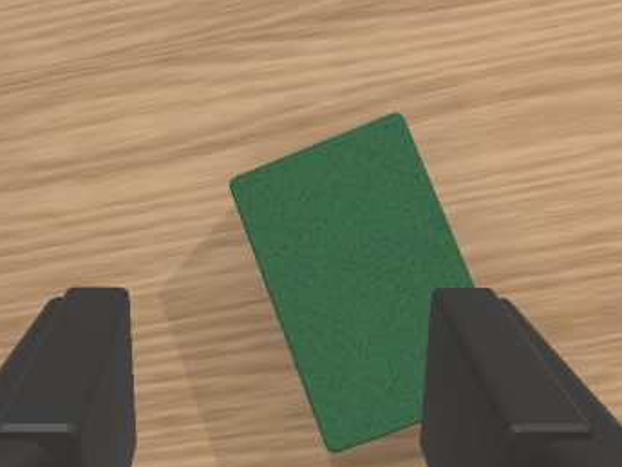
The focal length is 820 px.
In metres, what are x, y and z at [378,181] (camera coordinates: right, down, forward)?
(0.026, -0.020, 0.314)

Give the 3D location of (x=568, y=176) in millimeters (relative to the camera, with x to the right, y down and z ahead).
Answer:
(104, -23, 341)

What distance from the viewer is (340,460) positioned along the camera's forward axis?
0.335 m

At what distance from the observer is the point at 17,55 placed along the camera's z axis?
369 mm

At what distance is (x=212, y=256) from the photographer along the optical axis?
1.148 feet

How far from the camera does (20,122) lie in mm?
365

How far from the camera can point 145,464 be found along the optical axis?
13.47 inches

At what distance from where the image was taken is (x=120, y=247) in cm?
35.4

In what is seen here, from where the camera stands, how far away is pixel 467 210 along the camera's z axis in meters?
0.343

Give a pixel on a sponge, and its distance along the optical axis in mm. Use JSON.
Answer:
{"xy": [353, 272], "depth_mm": 311}

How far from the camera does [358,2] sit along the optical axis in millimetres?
357
